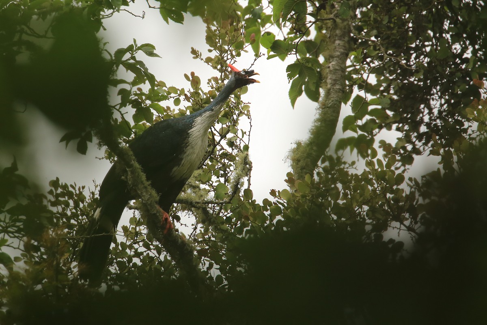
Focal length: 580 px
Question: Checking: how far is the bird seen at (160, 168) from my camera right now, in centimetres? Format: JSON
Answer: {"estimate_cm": 201.7}

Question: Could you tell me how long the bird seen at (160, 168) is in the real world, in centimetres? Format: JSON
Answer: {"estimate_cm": 88.1}

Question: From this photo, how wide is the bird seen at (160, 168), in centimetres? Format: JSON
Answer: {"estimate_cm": 23.4}

